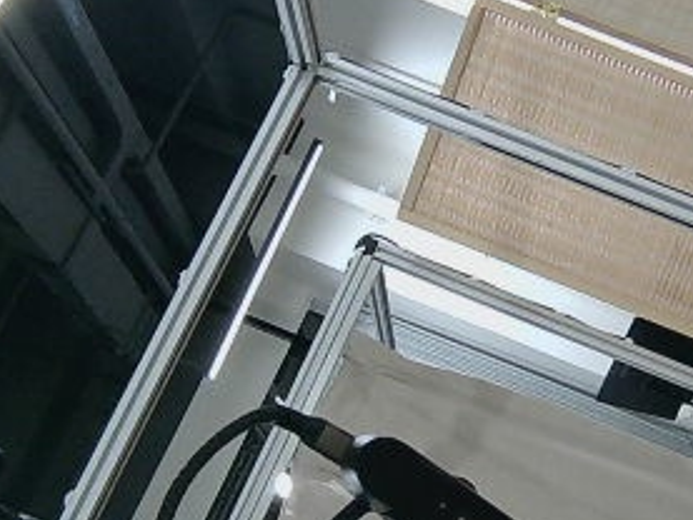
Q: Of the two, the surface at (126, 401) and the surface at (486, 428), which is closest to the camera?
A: Going with the surface at (126, 401).
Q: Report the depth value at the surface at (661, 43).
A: 1.91m or so.
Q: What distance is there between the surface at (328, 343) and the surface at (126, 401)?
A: They're about 0.70m apart.
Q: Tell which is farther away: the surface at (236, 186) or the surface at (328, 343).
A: It would be the surface at (328, 343).
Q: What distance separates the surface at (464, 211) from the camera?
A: Looks like 1.93m.
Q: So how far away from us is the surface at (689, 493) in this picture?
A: Close to 1.83m.
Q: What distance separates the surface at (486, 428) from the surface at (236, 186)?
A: I get 0.73m.
